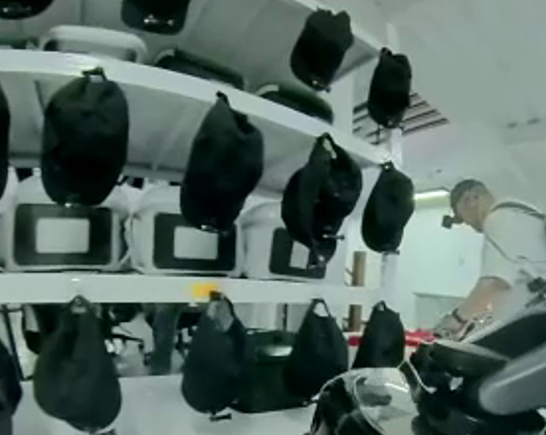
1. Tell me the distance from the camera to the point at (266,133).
approximately 810 mm
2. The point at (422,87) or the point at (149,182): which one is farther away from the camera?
the point at (422,87)
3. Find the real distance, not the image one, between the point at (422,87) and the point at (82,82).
approximately 2833 mm
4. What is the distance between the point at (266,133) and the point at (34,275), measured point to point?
approximately 614 mm
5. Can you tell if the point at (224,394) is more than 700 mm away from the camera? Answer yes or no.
no
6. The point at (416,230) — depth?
approximately 4450 mm
